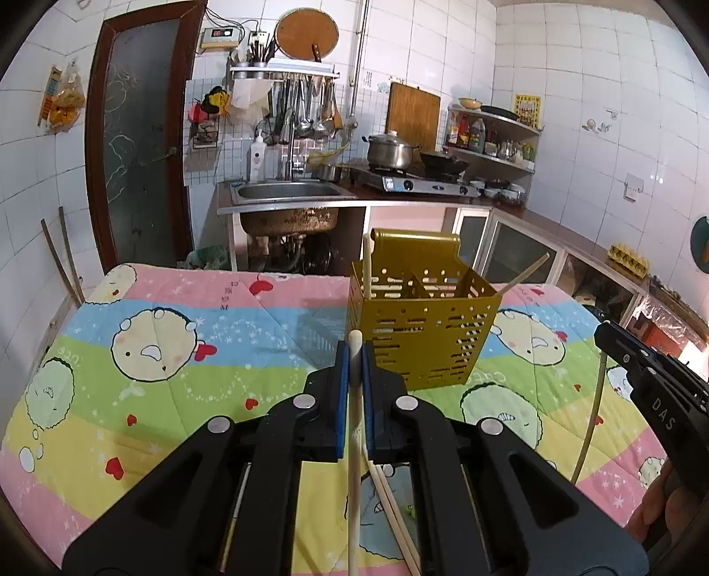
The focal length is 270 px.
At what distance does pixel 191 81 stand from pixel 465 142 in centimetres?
184.5

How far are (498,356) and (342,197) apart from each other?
90.7 centimetres

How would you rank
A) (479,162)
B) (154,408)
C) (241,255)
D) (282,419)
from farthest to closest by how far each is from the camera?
(479,162)
(241,255)
(154,408)
(282,419)

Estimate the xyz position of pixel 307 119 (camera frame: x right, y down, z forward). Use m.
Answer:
(-0.251, -0.866, 1.260)

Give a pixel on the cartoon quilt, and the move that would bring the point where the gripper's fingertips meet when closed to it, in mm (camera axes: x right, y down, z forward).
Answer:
(177, 355), offset (-224, 58, 157)

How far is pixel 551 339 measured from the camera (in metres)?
0.38

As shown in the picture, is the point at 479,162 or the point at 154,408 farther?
the point at 479,162

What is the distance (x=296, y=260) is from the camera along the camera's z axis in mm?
1474

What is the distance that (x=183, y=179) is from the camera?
1.18 m

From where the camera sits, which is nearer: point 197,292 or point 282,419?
point 282,419

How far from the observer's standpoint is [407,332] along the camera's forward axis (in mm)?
254

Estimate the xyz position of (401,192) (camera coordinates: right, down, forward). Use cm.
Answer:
(22.1, -42.6, 123.6)

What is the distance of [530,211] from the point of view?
1.72m

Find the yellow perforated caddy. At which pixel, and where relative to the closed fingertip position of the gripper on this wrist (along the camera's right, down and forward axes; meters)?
(421, 328), offset (0.065, 0.010, 0.126)

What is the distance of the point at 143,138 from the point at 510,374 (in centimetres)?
171.0

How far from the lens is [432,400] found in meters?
0.28

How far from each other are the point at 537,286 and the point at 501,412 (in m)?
0.41

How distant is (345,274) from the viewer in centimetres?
139.2

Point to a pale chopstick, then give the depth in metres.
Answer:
(353, 443), 0.103 metres

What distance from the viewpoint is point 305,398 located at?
0.249ft
